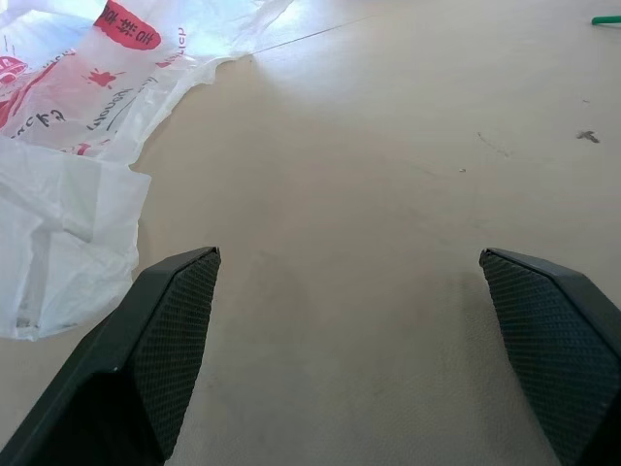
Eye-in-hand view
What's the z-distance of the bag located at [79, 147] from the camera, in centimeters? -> 19.2 centimeters
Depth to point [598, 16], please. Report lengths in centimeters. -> 18.9 centimeters
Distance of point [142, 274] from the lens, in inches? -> 3.0 inches
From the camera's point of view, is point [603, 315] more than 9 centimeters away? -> no
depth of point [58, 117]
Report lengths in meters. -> 0.204 meters
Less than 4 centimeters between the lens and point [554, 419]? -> no
